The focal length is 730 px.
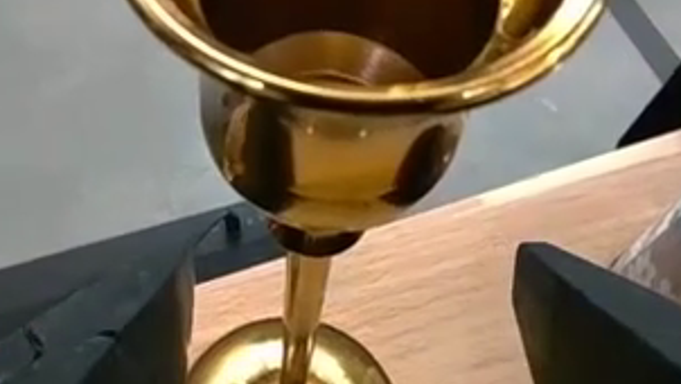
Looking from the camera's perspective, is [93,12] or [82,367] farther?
[93,12]

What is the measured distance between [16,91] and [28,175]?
8.25 inches

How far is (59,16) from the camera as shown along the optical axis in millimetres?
1599

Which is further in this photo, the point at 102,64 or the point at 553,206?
the point at 102,64

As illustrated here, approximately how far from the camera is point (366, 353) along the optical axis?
224mm

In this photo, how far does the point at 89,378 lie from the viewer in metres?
0.065

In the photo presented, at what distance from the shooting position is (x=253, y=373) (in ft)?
0.687

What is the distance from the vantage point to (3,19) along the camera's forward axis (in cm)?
158.4

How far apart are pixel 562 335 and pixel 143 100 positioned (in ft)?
4.918

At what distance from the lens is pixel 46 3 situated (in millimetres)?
1614

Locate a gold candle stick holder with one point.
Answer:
(332, 86)

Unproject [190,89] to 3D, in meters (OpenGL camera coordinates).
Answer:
(-0.321, 0.219, -1.530)

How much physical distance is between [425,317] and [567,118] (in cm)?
138.4

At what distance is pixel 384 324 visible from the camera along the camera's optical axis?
0.763 feet

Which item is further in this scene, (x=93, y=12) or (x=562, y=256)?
(x=93, y=12)

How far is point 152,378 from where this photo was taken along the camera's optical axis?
8.4cm

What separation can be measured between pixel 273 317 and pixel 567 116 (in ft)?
4.622

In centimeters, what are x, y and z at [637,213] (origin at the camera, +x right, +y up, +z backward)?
(10.2, -0.7, -26.0)
